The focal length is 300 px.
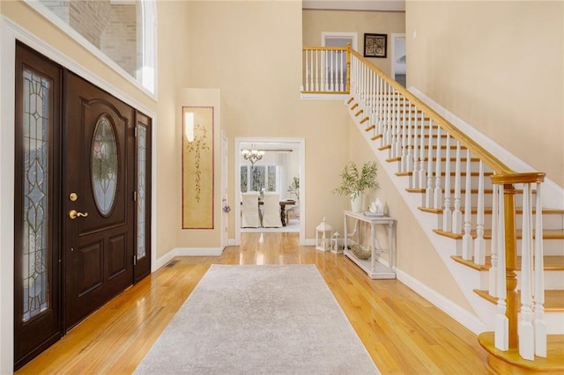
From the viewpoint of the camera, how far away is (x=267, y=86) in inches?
235

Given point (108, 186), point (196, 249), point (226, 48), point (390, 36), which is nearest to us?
point (108, 186)

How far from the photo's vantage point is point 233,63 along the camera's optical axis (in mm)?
5945

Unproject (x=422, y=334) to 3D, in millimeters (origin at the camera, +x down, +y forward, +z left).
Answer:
(1121, 2303, -1074)

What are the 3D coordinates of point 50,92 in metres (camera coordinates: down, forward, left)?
(-0.67, 2.14, 1.64)

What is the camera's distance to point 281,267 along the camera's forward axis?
423 centimetres

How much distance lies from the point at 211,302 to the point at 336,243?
9.12 feet

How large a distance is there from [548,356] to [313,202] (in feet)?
14.2

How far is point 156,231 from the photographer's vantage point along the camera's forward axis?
4.10 m

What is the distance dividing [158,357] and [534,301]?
2.42 meters

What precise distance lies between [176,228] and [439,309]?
3860 mm

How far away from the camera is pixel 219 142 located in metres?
4.93

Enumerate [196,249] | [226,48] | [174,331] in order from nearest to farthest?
1. [174,331]
2. [196,249]
3. [226,48]

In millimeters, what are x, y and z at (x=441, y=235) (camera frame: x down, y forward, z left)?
(437, 2742, -1456)

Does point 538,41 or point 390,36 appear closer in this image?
point 538,41

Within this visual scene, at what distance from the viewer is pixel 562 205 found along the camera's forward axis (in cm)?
296

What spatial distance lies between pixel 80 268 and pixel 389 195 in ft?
11.4

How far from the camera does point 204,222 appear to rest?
4.95 metres

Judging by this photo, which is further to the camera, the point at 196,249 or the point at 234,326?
the point at 196,249

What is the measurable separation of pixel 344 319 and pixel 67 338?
2.14m

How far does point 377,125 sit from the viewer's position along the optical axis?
4340mm

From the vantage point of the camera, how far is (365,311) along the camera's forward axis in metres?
2.73
